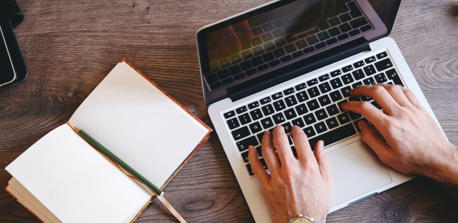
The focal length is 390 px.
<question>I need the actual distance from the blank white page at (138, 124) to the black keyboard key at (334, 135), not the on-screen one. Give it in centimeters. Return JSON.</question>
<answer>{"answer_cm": 29.4}</answer>
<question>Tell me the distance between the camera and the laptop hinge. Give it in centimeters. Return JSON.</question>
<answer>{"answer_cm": 59.4}</answer>
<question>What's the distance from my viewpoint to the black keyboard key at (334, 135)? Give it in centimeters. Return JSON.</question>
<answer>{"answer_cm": 58.4}</answer>
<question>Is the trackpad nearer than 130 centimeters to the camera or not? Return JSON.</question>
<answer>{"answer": true}</answer>
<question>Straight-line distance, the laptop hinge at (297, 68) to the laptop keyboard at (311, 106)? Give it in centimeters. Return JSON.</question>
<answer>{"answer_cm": 6.2}</answer>
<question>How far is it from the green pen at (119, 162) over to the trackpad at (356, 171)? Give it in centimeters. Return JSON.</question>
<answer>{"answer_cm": 34.6}</answer>
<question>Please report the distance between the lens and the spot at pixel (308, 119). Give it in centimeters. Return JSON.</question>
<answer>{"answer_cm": 58.6}</answer>
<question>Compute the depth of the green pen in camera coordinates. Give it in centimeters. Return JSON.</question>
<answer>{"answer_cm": 55.8}</answer>
